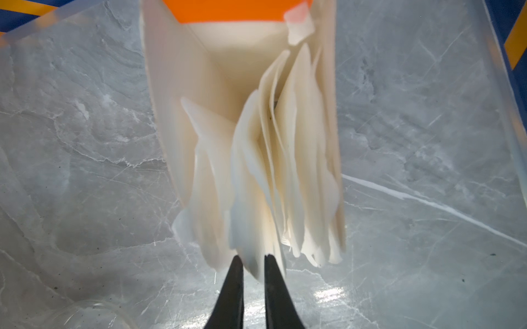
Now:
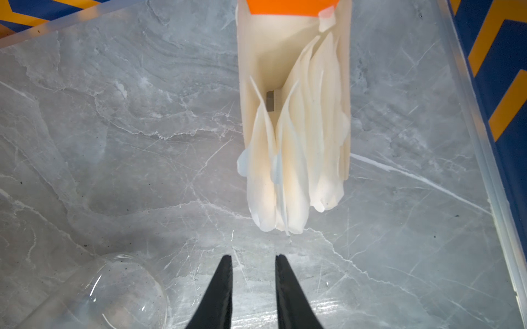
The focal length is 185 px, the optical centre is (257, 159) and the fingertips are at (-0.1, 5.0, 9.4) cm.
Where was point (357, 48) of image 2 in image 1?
[360, 43]
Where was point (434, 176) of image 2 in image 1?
[462, 204]
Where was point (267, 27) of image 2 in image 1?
[216, 35]
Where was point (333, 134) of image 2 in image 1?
[318, 203]
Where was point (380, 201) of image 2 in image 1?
[392, 236]
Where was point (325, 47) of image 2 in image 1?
[298, 68]
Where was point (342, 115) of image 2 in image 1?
[329, 174]
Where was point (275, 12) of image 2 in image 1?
[217, 18]
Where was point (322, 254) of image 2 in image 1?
[322, 300]
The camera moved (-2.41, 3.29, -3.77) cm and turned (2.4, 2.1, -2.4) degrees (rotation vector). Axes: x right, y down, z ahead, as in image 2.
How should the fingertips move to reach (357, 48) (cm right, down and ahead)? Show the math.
Same point in image 1: (360, 43)
Lens distortion: small, but non-square pixels can throw off triangulation
Depth by eye ≈ 21.3 cm
Right of the camera ≈ 11.6 cm
Down from the camera ≈ -12.0 cm
From the fingertips = (right, down, depth) - fingertips = (11.6, -12.0, 21.3) - (-0.1, 5.0, 9.4) = (11.7, -17.0, 11.9) cm
Would the fingertips close on that exact spot? no
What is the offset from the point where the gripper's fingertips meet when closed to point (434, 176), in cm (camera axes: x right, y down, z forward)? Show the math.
Same point in image 1: (462, 204)
Lens distortion: small
Without the rotation = (462, 204) rotated by (-2.4, -2.1, 2.4) degrees = (448, 219)
Shift in y = 219 - 176 = 43 px
Pixels from centre = 219 - 159 = 60 px
Depth = (focal length * move down - pixels from centre * move ahead) / shift = (185 * 3.29 - 60 * (-3.77)) / 43 = (608.65 - (-226.2)) / 43 = 834.85 / 43 = 19.4 cm
Right of the camera = (x - centre x) * depth / focal length = (434 - 257) * 19.4 / 185 = 18.6 cm
Down from the camera = (y - centre y) * depth / focal length = (176 - 159) * 19.4 / 185 = 1.8 cm
From the fingertips = (right, down, depth) - fingertips = (18.6, 1.8, 19.4) - (-0.1, 5.0, 9.4) = (18.7, -3.2, 10.0) cm
Would the fingertips close on that exact spot? no
